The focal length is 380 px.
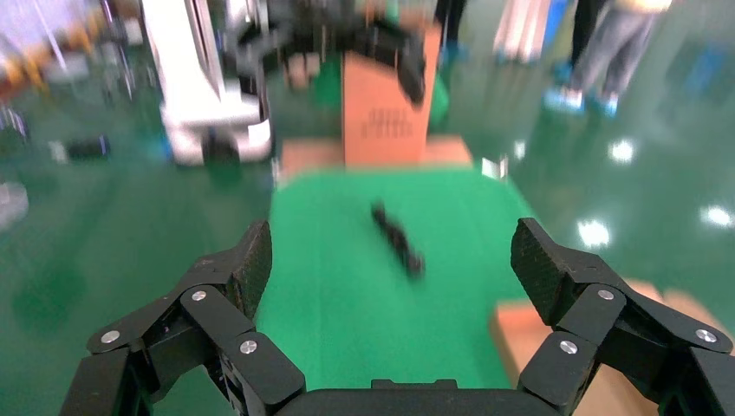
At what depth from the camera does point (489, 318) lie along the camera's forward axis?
0.619 meters

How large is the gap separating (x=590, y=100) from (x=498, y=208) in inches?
106.68

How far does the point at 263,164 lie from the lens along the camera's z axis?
226.0cm

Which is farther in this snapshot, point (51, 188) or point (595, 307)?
point (51, 188)

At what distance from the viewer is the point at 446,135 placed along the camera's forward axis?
2.538 metres

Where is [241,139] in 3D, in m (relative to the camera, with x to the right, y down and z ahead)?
(-0.746, -0.418, 2.189)

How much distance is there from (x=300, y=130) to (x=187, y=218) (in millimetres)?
976

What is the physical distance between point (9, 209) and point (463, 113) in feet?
9.113

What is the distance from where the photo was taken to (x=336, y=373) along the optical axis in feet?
1.791

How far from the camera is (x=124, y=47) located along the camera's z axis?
11.769 feet

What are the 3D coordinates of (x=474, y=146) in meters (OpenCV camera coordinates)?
(0.675, -0.426, 2.441)

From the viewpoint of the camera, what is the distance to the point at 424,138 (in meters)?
1.875

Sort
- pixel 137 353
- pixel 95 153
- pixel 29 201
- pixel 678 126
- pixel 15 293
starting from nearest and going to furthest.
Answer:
pixel 137 353 → pixel 15 293 → pixel 29 201 → pixel 95 153 → pixel 678 126

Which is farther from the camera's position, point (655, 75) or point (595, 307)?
point (655, 75)

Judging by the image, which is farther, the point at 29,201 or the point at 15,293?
the point at 29,201

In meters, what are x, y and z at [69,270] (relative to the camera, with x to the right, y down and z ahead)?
(-1.298, 0.255, 1.618)

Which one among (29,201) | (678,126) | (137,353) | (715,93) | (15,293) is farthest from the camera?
(715,93)

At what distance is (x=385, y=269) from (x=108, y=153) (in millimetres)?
2360

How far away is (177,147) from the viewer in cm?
215.7

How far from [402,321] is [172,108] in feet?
6.398

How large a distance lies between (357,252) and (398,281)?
0.103 m

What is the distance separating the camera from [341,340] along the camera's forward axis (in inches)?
23.16

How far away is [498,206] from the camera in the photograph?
2.793 feet
